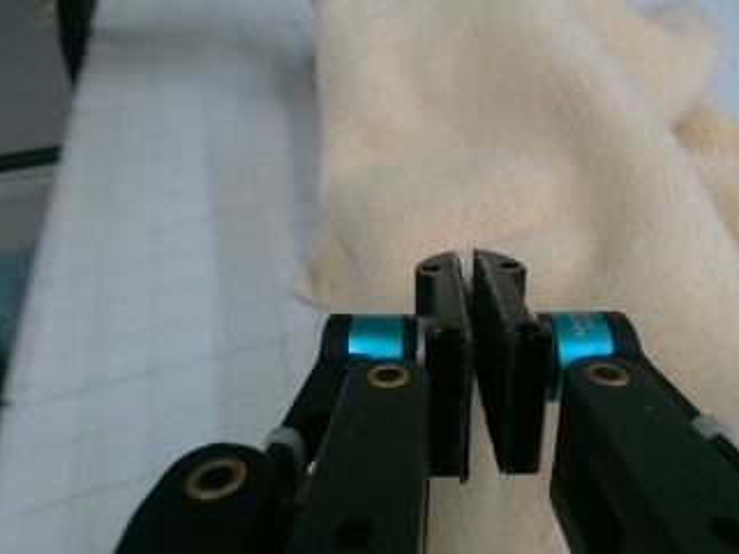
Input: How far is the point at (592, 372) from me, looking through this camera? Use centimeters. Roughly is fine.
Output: 7 cm.
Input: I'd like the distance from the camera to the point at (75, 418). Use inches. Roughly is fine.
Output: 7 in.
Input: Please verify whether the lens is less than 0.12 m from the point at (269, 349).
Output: No.
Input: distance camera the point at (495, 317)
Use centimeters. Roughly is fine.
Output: 9 cm.
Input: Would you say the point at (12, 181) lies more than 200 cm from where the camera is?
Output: No.
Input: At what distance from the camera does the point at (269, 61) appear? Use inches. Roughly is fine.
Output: 14 in.
